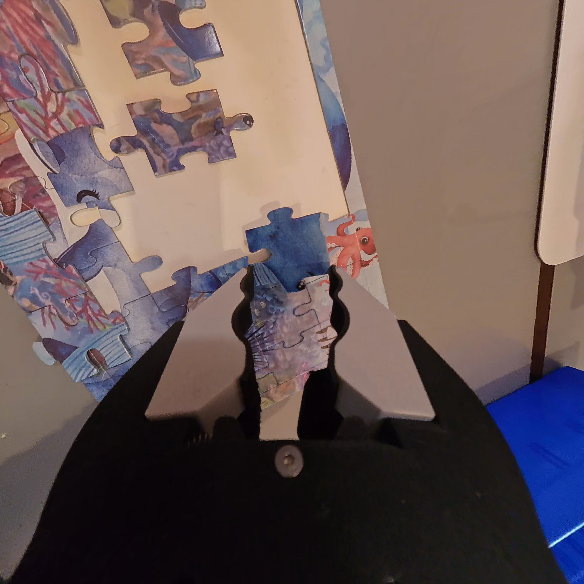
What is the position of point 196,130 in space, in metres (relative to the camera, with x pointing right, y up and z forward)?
(-0.053, 0.090, 0.137)

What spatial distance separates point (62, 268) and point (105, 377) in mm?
72

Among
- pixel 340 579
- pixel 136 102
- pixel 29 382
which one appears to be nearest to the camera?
pixel 340 579

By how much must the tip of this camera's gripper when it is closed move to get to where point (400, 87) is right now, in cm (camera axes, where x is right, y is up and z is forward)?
(7.0, 11.8, 0.7)

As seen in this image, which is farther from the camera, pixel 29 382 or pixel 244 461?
pixel 29 382

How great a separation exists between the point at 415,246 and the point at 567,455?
21.5 centimetres

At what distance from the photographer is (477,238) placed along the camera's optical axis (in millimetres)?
209

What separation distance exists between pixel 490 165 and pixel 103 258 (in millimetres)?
281

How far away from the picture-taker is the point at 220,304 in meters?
0.10

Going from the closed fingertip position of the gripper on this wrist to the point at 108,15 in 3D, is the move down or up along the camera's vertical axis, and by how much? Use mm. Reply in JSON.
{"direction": "up", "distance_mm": 115}

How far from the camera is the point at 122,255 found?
0.14 meters

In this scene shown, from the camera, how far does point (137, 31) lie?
0.392ft

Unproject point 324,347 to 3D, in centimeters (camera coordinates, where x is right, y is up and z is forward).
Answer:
(2.6, -4.4, 19.6)

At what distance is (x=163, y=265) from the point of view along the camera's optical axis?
15.0 cm

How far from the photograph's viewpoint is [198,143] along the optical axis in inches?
5.45

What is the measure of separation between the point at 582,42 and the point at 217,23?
0.863 feet

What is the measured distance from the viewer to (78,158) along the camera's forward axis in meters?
0.13

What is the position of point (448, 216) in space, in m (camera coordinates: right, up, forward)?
(0.125, 0.060, 0.195)

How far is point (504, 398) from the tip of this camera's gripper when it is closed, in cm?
29.6

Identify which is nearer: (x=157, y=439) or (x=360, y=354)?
(x=157, y=439)

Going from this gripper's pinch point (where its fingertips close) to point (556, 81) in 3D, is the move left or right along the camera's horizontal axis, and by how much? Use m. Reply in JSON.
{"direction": "right", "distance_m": 0.199}

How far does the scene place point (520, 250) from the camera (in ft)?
0.74

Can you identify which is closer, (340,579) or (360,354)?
(340,579)

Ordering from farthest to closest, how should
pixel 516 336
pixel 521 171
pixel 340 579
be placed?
pixel 516 336, pixel 521 171, pixel 340 579

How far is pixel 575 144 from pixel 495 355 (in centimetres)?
19.7

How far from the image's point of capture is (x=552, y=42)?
178 millimetres

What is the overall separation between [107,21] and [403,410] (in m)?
0.20
